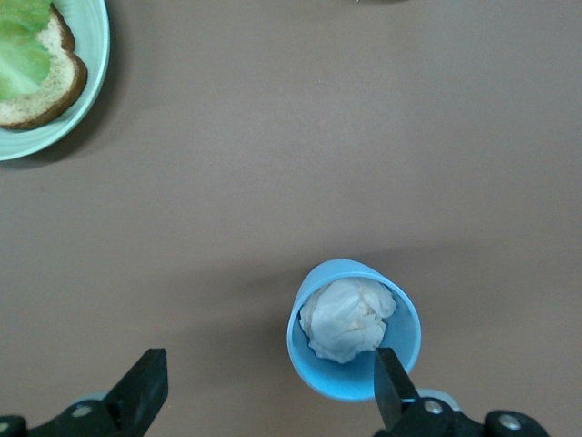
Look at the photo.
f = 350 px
**How far would my fingertips travel in a straight line to get to the blue cup at (348,381)? (in cm) Round it. Leave out the unit.**
9

**How far sideways must you move the gripper to be aligned with the green plate at (85,15)? (in cm) Round it. Leave out the unit. Use signs: + is right.**
-16

**Tool tip moves 32 centimeters along its heading. Still short of the green plate at (85,15) afterwards?**
No

**On the wrist camera, does the arm need to shift up or down to be pointed dead at the green plate at (85,15)?**
up

